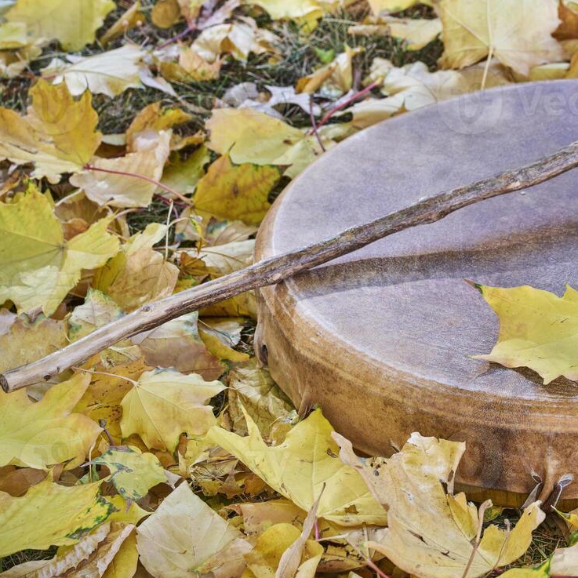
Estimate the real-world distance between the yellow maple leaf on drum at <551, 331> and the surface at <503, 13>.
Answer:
Close to 433 millimeters.
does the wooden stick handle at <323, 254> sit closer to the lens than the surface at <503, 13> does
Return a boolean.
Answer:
True
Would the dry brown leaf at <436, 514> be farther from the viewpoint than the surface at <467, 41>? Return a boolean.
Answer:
False
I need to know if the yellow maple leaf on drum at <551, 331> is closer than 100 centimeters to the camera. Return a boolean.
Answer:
True
